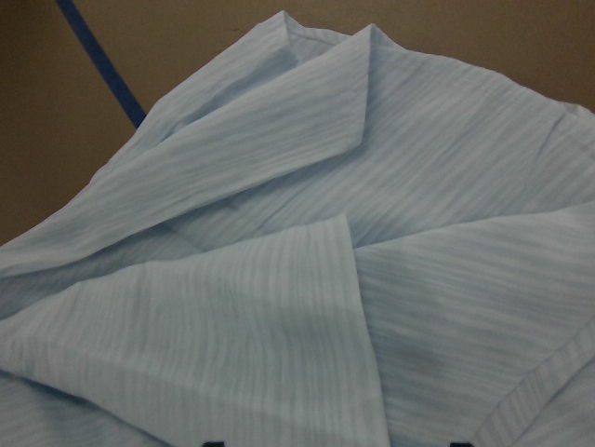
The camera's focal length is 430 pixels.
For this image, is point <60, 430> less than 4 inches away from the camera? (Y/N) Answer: N
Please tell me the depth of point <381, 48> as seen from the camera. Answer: 9.1 inches
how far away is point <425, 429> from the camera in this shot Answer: 7.2 inches
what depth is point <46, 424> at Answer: 8.6 inches
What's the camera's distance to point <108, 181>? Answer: 9.2 inches
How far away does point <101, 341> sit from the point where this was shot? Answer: 8.9 inches
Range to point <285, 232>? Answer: 8.4 inches
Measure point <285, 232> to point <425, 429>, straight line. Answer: 4.2 inches
